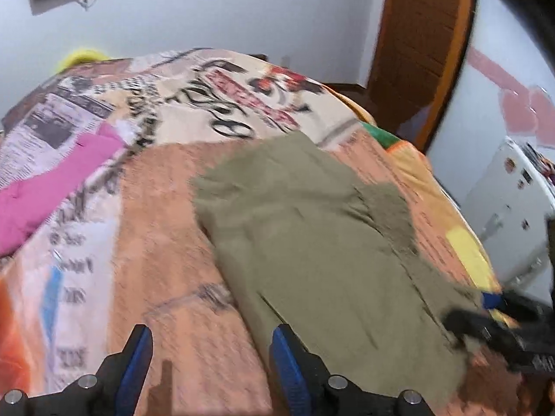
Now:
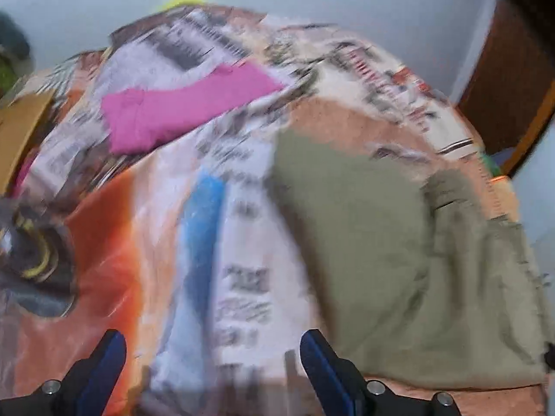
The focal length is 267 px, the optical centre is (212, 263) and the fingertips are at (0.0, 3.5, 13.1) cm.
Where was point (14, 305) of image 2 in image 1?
out of view
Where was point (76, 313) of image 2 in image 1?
out of view
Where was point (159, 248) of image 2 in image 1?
[32, 335]
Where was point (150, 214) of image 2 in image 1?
[23, 307]
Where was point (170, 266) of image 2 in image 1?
[39, 349]
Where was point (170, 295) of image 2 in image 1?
[43, 372]
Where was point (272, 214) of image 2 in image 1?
[93, 295]
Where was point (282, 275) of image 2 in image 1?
[97, 350]
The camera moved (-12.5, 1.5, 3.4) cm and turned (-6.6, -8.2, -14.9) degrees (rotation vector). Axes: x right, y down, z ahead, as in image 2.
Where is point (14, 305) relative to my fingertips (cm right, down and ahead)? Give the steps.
In image 1: out of view, so can't triangulate
Depth ≈ 17.9 cm
Right of the camera ≈ -17.0 cm
Down from the camera ≈ 3.6 cm
Offset = (right, down, depth) − fingertips = (-17.0, 3.6, 17.9) − (0.0, 3.5, 13.1) = (-17.0, 0.1, 4.8) cm
Would closing now pinch that exact spot? no
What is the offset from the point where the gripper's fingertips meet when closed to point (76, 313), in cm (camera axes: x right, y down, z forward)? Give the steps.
In image 1: out of view, so can't triangulate
Depth ≈ 20.1 cm
Right of the camera ≈ -11.5 cm
Down from the camera ≈ 4.2 cm
Offset = (right, down, depth) − fingertips = (-11.5, 4.2, 20.1) − (0.0, 3.5, 13.1) = (-11.5, 0.7, 7.0) cm
Would closing now pinch that exact spot? no
